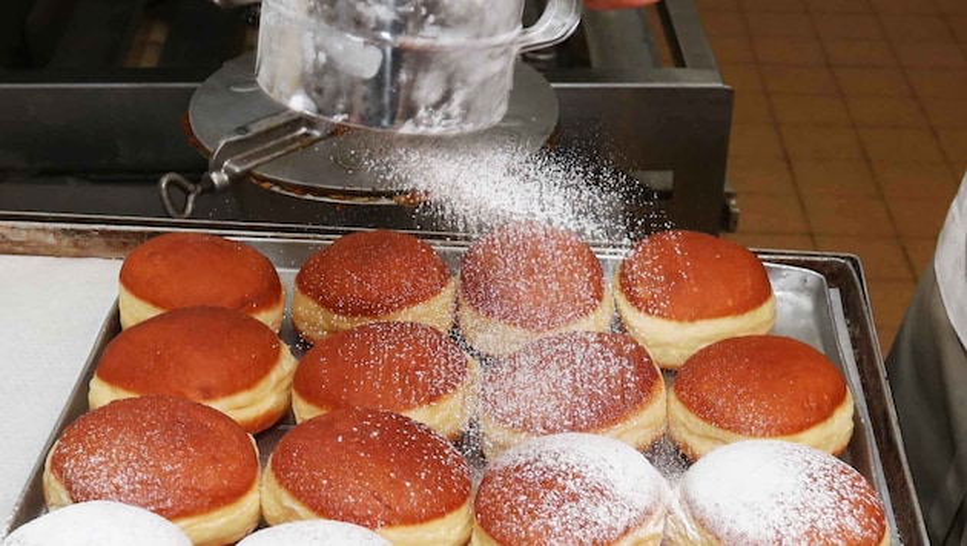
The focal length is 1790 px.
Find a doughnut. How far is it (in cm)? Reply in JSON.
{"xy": [200, 364], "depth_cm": 86.4}
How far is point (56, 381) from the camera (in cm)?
92.2
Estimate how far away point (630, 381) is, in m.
0.875
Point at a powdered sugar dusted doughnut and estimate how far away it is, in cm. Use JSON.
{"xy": [573, 391], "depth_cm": 86.9}
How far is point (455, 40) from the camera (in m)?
0.690
